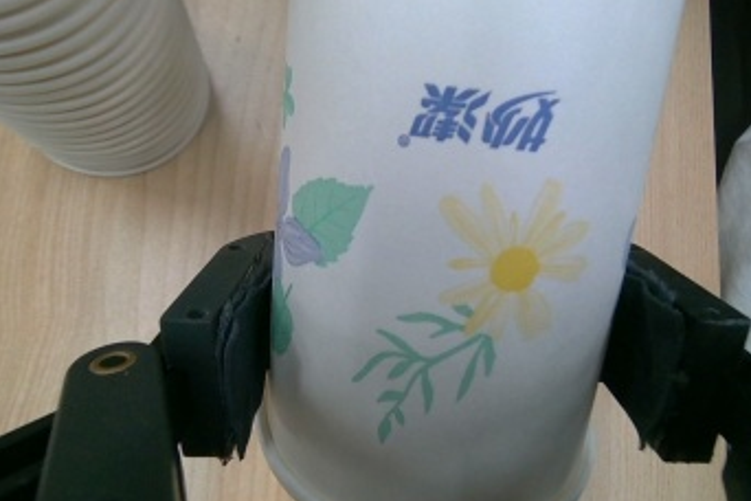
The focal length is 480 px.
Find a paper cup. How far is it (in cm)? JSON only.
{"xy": [473, 104], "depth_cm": 5.7}
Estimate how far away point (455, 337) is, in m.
0.07
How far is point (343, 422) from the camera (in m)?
0.08
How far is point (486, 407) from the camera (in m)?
0.07
